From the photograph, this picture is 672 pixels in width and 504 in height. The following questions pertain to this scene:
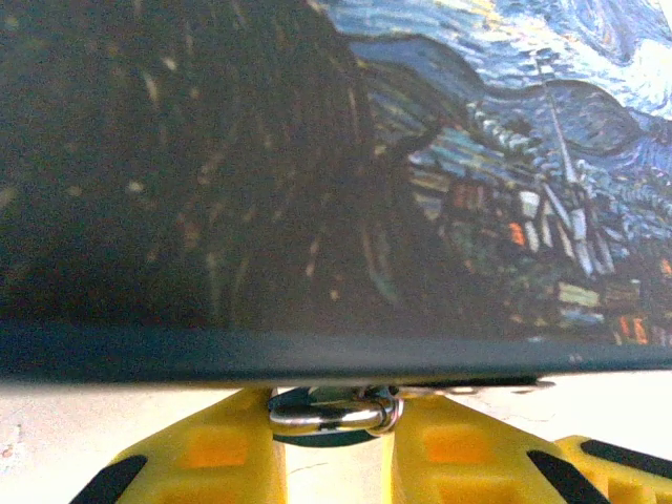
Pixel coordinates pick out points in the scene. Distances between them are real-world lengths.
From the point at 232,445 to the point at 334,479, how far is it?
109 mm

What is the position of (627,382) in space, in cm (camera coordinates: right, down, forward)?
(19.5, 8.5, 26.7)

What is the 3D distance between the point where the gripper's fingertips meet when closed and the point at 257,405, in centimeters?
2.1

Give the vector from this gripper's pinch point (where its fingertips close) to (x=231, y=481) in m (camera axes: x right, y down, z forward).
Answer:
(-0.015, -0.003, -0.035)

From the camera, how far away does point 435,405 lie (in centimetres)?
7.8

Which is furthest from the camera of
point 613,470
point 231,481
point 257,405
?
point 613,470

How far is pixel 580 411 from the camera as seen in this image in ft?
0.794

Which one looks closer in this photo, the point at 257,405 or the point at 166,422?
the point at 257,405

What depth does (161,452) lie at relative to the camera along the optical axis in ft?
0.210

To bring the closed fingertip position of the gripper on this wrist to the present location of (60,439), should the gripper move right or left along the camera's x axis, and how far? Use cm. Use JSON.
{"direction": "left", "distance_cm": 7.8}

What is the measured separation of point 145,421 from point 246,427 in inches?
2.96

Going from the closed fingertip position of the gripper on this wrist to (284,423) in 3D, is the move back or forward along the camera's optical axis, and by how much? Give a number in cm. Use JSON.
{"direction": "back", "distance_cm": 2.1}

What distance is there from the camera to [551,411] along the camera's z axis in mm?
228

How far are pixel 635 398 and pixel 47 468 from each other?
32.7cm

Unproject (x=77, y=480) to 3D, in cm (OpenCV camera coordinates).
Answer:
(-7.4, 6.7, 12.0)

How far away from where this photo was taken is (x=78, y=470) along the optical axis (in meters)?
0.120

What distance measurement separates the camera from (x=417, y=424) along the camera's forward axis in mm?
72

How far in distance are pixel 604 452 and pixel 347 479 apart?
9.2cm

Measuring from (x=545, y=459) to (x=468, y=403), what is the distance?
0.147 metres

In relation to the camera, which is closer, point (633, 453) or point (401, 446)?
point (401, 446)

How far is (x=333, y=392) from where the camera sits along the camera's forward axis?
0.069 m

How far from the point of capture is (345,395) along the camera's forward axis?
69mm

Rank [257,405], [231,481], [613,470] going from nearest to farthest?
1. [231,481]
2. [257,405]
3. [613,470]

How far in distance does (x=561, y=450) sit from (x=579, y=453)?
3.07 inches

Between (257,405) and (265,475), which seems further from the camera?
(257,405)

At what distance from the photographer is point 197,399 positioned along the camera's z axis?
136 mm

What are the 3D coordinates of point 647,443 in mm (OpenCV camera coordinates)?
(218, 131, 280)
